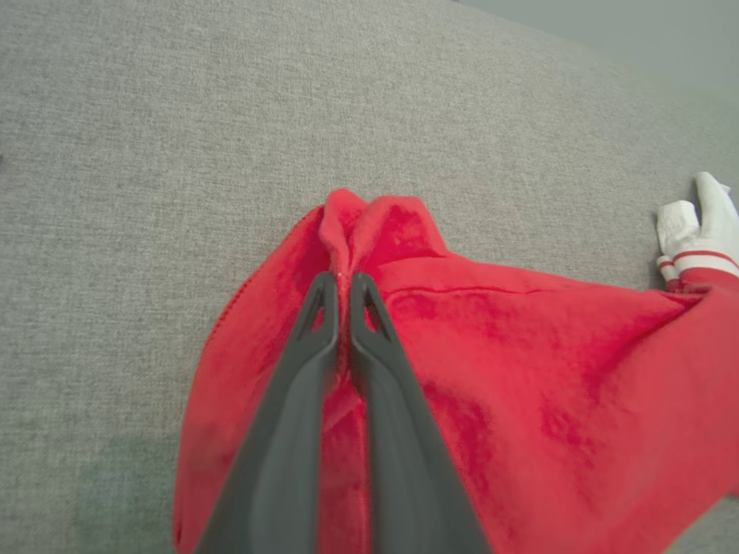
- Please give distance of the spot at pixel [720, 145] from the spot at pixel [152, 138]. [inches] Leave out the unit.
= 18.6
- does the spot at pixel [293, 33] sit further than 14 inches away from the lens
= No
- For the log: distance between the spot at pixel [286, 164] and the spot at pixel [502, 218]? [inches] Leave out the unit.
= 4.4
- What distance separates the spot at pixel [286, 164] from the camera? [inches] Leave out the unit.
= 6.4
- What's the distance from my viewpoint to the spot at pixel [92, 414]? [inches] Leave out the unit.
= 4.2
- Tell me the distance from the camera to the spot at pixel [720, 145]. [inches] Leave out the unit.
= 14.3
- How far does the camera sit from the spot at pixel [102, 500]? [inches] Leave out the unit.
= 4.0
